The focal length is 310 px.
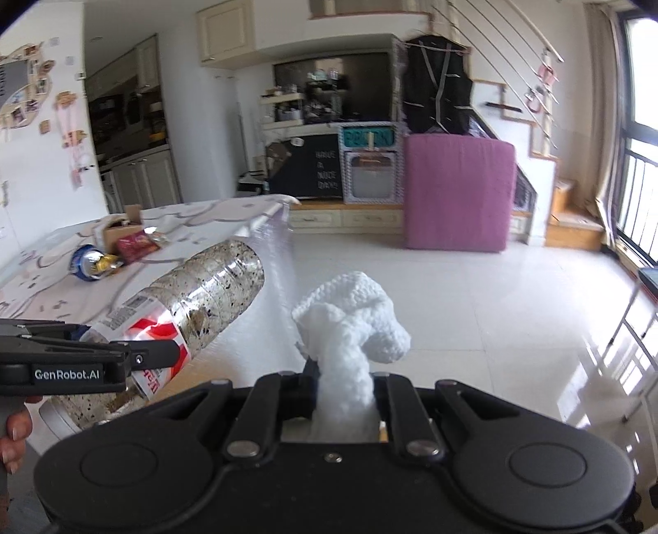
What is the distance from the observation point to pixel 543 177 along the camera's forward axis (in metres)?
1.701

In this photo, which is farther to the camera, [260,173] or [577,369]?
[260,173]

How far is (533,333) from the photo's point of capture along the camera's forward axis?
4.089 feet

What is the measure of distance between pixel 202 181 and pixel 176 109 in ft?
2.232

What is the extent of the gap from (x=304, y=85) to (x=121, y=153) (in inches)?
91.51

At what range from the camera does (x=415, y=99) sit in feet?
5.231

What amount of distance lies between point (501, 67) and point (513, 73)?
0.086 m

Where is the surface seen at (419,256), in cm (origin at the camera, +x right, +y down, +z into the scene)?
(53.8, -18.2, 192.9)

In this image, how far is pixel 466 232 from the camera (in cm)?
184.8

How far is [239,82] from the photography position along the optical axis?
215.3 centimetres

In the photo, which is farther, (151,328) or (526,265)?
(526,265)

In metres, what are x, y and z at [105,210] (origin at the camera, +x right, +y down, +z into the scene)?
(-1.247, -0.405, 1.270)

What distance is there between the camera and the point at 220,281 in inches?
8.79

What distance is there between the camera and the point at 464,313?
142.3cm

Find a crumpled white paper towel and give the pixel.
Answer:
[350, 325]

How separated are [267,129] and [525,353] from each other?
2.186 m

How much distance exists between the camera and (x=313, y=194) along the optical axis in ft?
7.329

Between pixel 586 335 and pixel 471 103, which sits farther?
pixel 471 103
